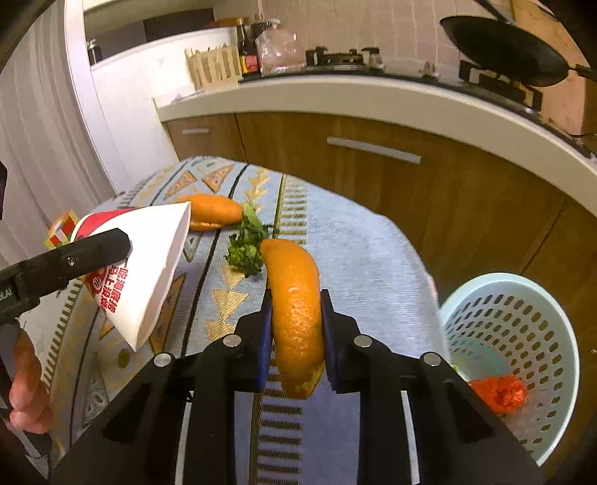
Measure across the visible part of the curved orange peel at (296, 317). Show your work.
True size ≈ 2.2 cm
Opposite edges: (272, 321), (321, 314)
Size in the image = √((321 - 272)² + (321 - 314)²) = 49 px
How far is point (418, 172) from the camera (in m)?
0.28
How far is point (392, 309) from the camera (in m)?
0.15
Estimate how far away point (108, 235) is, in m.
0.09
